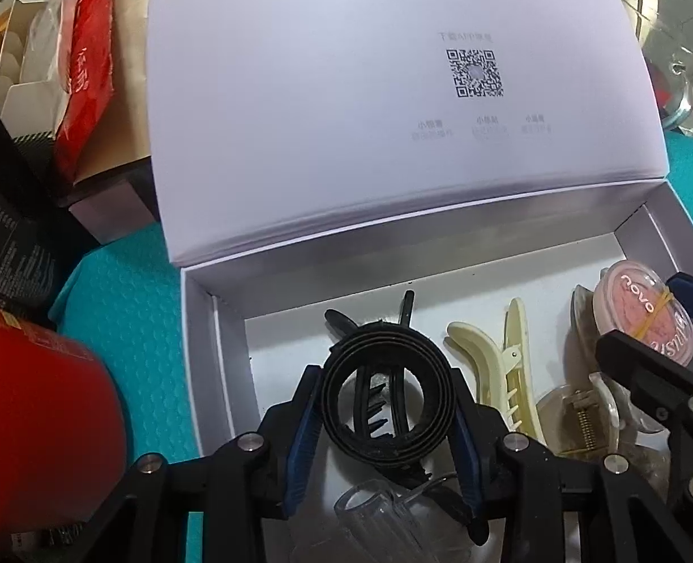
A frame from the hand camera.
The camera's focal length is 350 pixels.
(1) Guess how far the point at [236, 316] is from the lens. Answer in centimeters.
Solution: Around 13.9 centimeters.
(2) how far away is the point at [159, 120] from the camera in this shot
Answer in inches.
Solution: Around 3.7 inches.
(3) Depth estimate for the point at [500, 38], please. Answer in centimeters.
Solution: Around 9.5 centimeters.
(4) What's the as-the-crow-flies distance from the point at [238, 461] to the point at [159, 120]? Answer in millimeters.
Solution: Around 102 millimeters.
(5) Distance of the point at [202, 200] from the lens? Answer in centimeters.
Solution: Around 9.9 centimeters.
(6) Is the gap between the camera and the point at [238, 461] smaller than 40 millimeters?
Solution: No.
